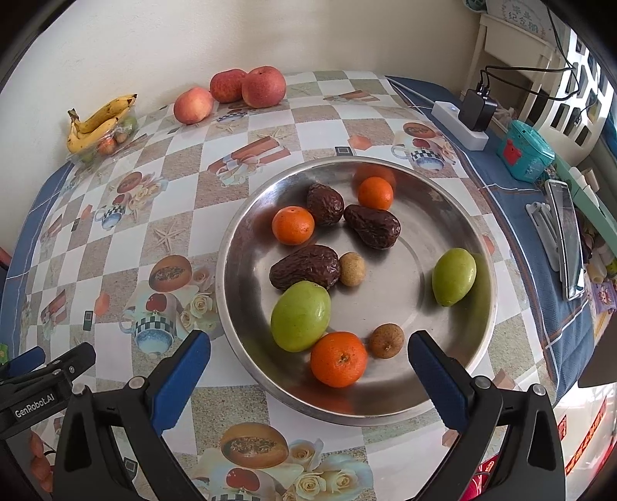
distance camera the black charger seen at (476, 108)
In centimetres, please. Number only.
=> 23.3
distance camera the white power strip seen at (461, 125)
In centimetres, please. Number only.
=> 27.8
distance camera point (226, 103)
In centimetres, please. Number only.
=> 36.2
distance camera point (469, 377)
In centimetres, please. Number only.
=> 6.4
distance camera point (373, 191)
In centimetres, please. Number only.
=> 20.6
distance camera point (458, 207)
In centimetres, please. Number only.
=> 19.1
